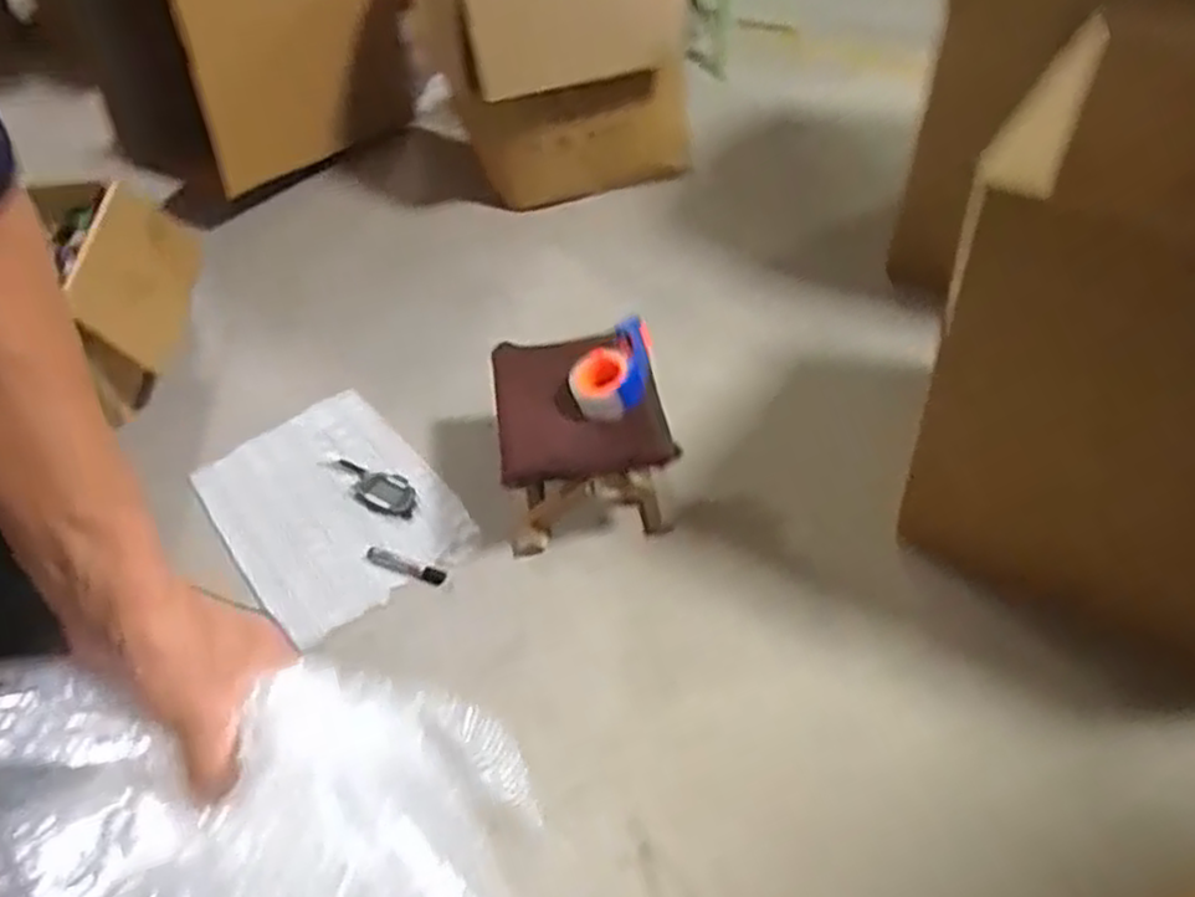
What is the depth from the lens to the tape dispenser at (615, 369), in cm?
135.1
